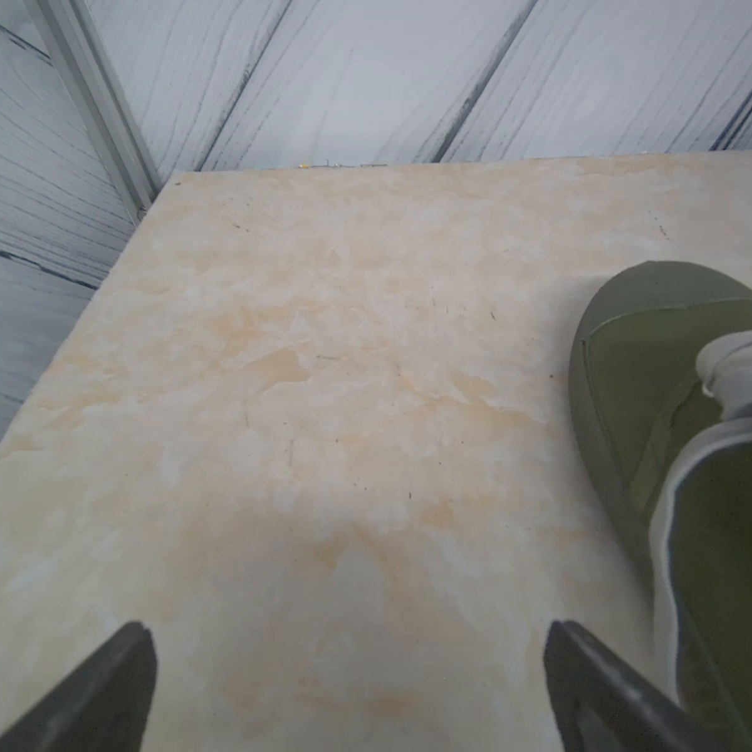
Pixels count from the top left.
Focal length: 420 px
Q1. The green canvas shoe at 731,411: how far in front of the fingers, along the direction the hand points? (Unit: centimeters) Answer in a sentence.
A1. Looking down the gripper's axis, the fingertips are behind the green canvas shoe at 731,411 by 5.1 cm.

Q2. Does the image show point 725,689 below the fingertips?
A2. Yes.

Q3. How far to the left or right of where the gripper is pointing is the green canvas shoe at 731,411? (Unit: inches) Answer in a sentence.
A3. The left/right gap between the gripper fingers and the green canvas shoe at 731,411 measures 4.8 in right.

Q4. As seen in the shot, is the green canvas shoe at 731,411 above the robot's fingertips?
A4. Yes.

